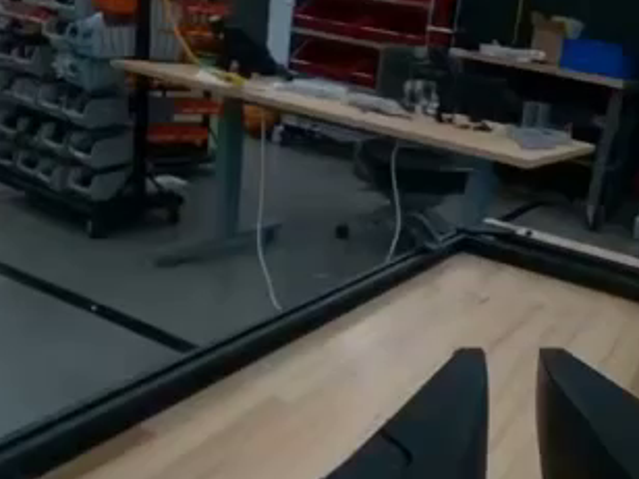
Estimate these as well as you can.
Input: i need the depth for the surface at (492, 46)
I need it in m.
Output: 5.06 m.
Input: The surface at (519, 9) further away than the surface at (38, 339)? (Y/N)
Output: Y.
Input: Between the surface at (104, 88) and the surface at (606, 102), which is further from where the shot was taken?
Output: The surface at (606, 102).
Input: What's the spatial distance between the surface at (492, 46) and the surface at (104, 88), in m?
Output: 2.87 m.
Input: The surface at (140, 3) from the surface at (38, 339), distance, in m?
Output: 1.74 m.
